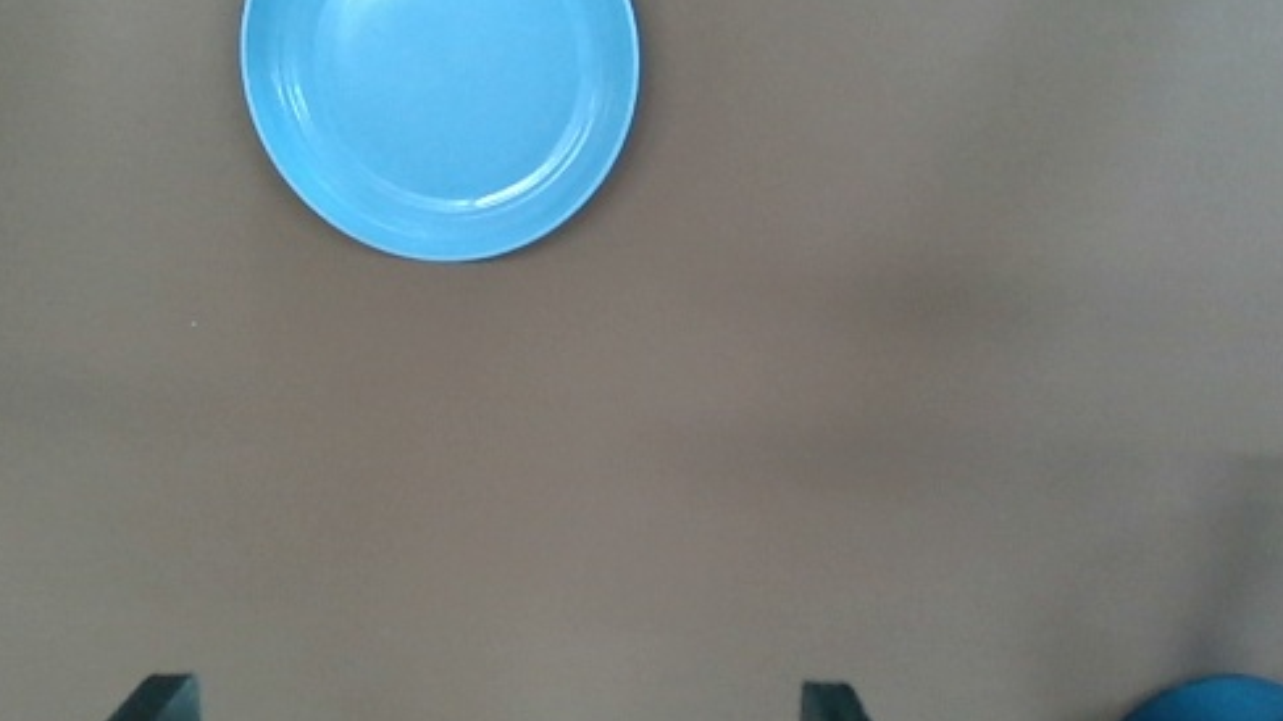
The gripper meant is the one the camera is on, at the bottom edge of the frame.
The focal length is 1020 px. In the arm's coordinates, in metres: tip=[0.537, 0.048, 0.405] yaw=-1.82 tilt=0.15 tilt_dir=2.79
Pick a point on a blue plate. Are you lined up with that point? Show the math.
Blue plate: at (440, 17)
Going straight down, the gripper lands at: (560, 249)
Gap right in the picture ≈ -0.060 m
Gap up in the picture ≈ 0.121 m
Picture right, in the arm's axes = (cos(yaw), sin(yaw)) = (cos(-1.82), sin(-1.82)) = (-0.247, -0.969)
Picture up, in the arm's axes = (-sin(yaw), cos(yaw)) = (0.969, -0.247)
Move = gap right × picture right + gap up × picture up = -0.060 × (-0.247, -0.969) + 0.121 × (0.969, -0.247) = (0.132, 0.028) m
Goal = tip + move = (0.537, 0.048) + (0.132, 0.028) = (0.669, 0.076) m
Length of the move = √(0.132² + 0.028²) = 0.135 m
Lined up (within 0.02 m)? 0.135 ≥ 0.02, so no
